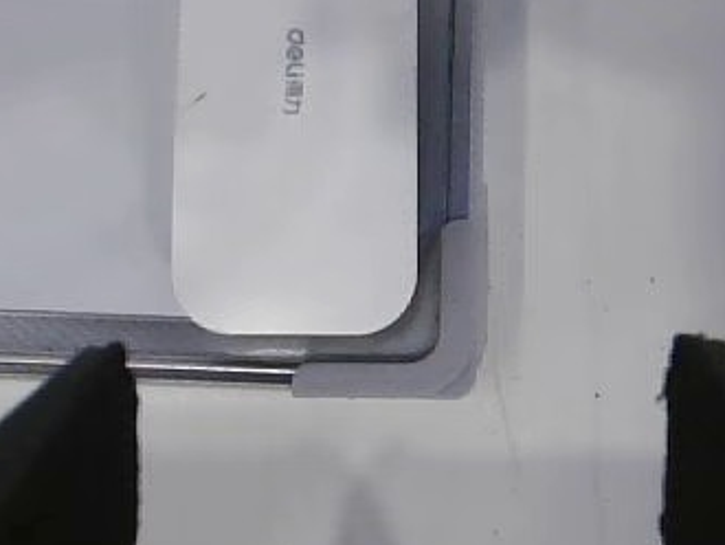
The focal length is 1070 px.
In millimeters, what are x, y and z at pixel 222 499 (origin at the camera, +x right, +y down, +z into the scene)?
(-38, 61, 300)

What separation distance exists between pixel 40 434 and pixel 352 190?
0.569ft

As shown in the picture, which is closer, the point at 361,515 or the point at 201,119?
the point at 201,119

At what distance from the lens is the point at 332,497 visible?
0.980 ft

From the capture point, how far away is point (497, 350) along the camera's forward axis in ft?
0.99

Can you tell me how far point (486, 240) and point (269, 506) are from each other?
94 mm

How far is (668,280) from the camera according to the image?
300mm

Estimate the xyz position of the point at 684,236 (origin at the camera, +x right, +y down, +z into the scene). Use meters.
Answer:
(0.091, -0.010, 0.302)

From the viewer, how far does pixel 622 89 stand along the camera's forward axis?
1.008ft

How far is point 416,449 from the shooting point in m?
0.30

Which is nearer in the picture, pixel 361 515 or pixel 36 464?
pixel 36 464

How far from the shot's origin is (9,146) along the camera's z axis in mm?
308

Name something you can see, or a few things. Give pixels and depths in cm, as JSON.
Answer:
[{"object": "blackboard", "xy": [453, 27], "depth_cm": 29.7}, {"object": "eraser", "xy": [295, 93], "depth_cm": 26.8}]

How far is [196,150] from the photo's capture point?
26.9cm

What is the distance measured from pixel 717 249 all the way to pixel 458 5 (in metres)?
0.10

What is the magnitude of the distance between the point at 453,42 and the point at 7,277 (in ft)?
0.46

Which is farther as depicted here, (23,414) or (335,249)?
(335,249)

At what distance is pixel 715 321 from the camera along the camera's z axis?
0.979 feet
